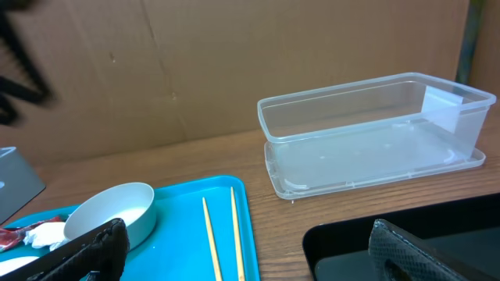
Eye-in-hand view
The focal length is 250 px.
| range to the black tray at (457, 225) from gripper tips (centimetres) | 30 |
